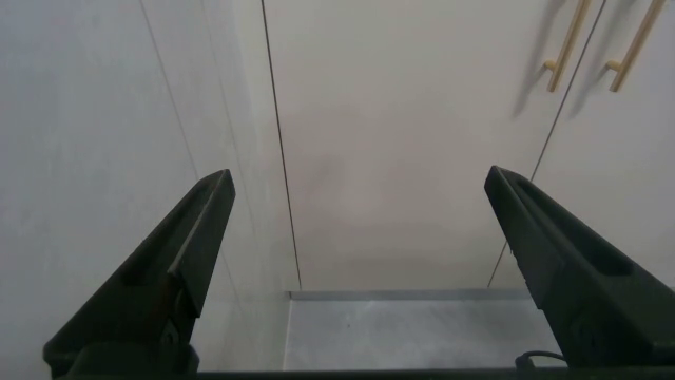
in the picture how much farther away pixel x=413, y=171 is than pixel x=38, y=29
I need it in centimeters. Leave out the unit. 40.2
Which is closer to where the photo was taken from, the gold handles at pixel x=564, y=48 or pixel x=277, y=343? gold handles at pixel x=564, y=48
How far is pixel x=386, y=171 beyond pixel x=70, y=233 as seen from the camera? I need it in centimeters. Leave out the unit. 38.3
Which one is closer up, pixel x=403, y=37 or pixel x=292, y=236? pixel x=403, y=37
I'm wondering how far pixel x=70, y=233 is from the gold handles at pixel x=564, y=48. I need it in centimeters. Leave out the unit. 50.1
